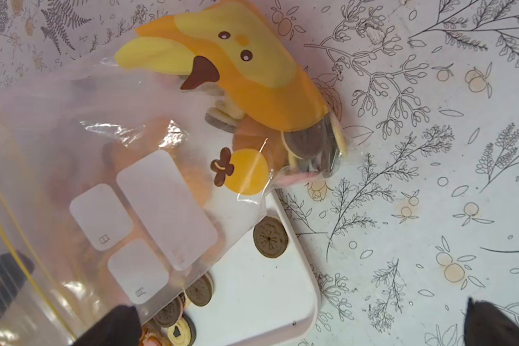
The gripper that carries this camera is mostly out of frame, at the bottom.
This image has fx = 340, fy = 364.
From the fingertips, the distance to the white tray @ <261, 310> comes to 0.222 metres.
The ziploc bag @ <107, 170> is positioned to the gripper's left.
The axial distance from the jaws to the ziploc bag @ <107, 170> is 0.083 metres.
